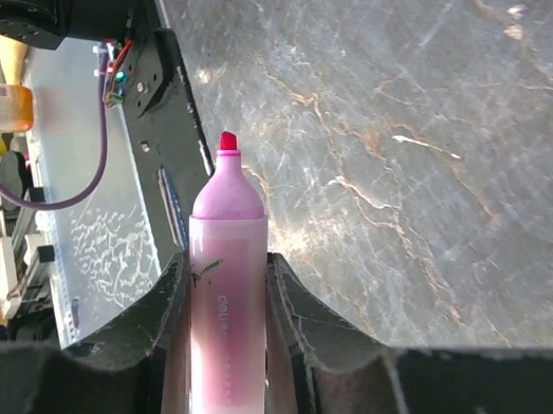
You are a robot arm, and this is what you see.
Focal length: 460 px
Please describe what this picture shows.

A black gripper holds an uncapped pink highlighter with a red tip above a grey, veined surface, with a purple cable and assorted items at the left.

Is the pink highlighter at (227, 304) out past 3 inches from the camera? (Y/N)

Y.

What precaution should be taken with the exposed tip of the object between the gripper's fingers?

Keep it from touching other surfaces.

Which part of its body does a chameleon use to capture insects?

Its long, sticky tongue

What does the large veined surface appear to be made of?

Marble or a similar stone

